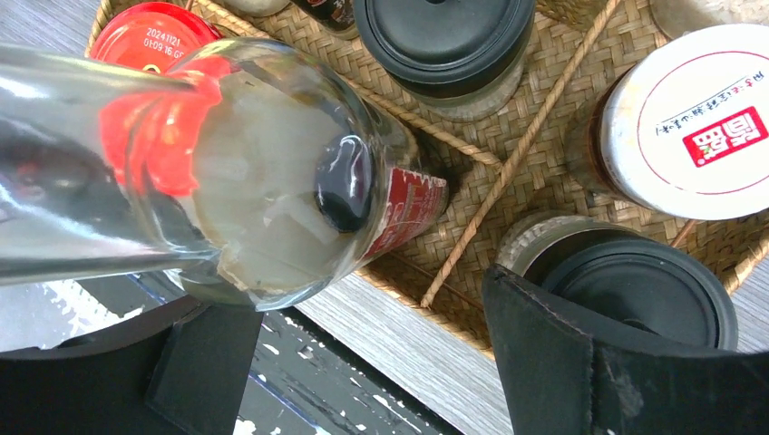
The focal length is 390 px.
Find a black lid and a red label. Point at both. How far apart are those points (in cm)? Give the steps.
Black lid: pixel (620, 274), depth ≈ 11.5 cm
Red label: pixel (727, 136), depth ≈ 12.2 cm
Gap across the image ≈ 5.7 cm
Depth gap = 12.2 - 11.5 = 0.7 cm
Total distance = √(gap across the image² + depth gap²) = √(5.7² + 0.7²) = 5.7 cm
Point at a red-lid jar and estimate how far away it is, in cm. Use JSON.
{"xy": [156, 32], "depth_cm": 13.0}
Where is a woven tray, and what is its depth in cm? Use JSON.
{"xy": [420, 263], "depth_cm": 25.7}
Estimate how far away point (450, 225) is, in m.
0.248
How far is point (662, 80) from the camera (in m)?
0.125
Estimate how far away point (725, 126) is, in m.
0.122
